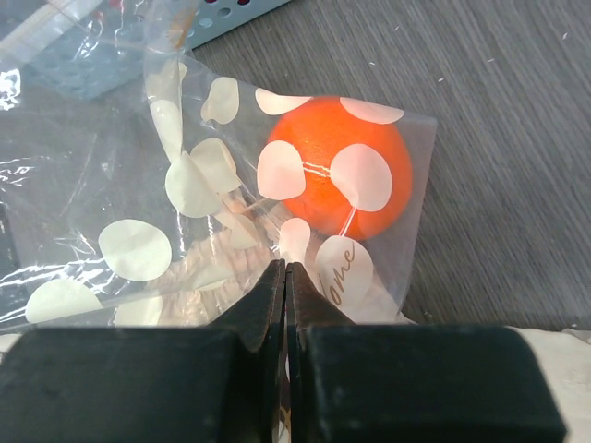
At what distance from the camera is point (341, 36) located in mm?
231

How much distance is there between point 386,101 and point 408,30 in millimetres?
44

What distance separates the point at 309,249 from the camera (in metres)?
0.154

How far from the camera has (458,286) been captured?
8.10 inches

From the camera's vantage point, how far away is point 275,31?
246mm

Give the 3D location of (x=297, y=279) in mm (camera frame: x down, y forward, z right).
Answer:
(18, 120, 2)

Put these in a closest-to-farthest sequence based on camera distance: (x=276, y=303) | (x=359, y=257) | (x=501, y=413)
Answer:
(x=501, y=413)
(x=276, y=303)
(x=359, y=257)

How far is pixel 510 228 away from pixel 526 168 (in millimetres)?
34

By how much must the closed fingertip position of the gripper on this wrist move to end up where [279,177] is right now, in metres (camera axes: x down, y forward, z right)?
(-0.039, 0.012, -0.003)

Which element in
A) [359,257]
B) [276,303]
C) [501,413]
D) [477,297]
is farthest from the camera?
[477,297]

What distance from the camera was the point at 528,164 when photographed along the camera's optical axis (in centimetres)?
19.5

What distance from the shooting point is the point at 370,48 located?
0.737 ft

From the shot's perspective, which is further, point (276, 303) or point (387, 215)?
point (387, 215)

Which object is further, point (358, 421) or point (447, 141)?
point (447, 141)

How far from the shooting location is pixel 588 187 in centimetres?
18.6

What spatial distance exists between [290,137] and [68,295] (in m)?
0.119

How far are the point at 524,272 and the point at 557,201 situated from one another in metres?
0.041

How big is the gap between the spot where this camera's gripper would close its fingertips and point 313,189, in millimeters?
35

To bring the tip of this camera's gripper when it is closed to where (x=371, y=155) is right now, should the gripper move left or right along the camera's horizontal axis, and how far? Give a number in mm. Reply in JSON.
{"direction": "right", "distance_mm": 36}

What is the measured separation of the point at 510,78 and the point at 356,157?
119 millimetres

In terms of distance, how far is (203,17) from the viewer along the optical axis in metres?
0.225

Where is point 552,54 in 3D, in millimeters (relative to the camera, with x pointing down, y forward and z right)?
(-91, 192, 140)

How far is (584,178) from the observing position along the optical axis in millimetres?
187

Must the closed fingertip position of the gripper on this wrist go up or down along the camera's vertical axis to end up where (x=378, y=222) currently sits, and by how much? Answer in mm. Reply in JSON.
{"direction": "up", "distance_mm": 19}

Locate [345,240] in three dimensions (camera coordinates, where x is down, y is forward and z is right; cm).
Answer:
(0.6, 14.7, 2.2)

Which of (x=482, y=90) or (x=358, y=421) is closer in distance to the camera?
(x=358, y=421)

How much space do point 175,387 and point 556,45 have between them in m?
0.246
